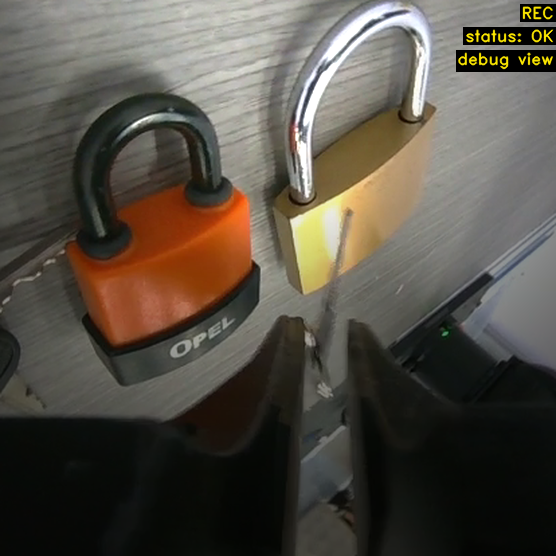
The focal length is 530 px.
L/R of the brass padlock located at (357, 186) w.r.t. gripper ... right
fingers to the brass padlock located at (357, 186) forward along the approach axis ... 43 millimetres
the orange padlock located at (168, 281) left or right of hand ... left
